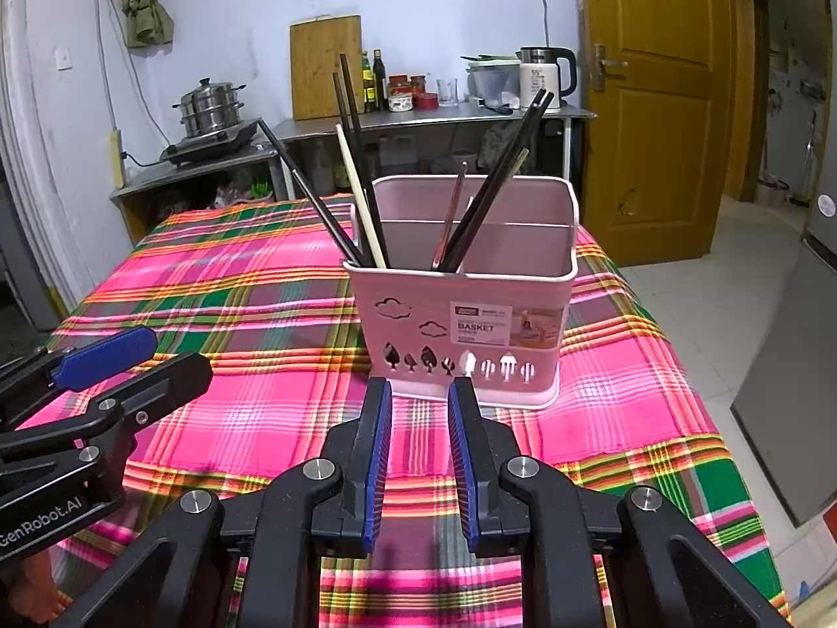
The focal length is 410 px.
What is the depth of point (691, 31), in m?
1.115
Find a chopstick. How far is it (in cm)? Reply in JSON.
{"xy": [361, 261], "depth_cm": 27.1}
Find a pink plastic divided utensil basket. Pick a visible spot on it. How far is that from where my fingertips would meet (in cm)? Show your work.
Where the fingertips would meet: pixel (417, 401), depth ≈ 12.9 cm
Pink plastic divided utensil basket: pixel (490, 320), depth ≈ 24.7 cm
Forward = object depth - fingertip depth = 24.7 - 12.9 = 11.8 cm
Right of the fingertips ≈ 4.5 cm
Down from the fingertips ≈ -1.7 cm
Straight-line distance = sqrt(forward^2 + right^2 + down^2) = sqrt(11.8^2 + 4.5^2 + (-1.7)^2) = 12.7 cm
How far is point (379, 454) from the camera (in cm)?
8.8
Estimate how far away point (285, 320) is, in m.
0.397
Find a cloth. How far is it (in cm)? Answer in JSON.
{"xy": [245, 285], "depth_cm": 45.4}
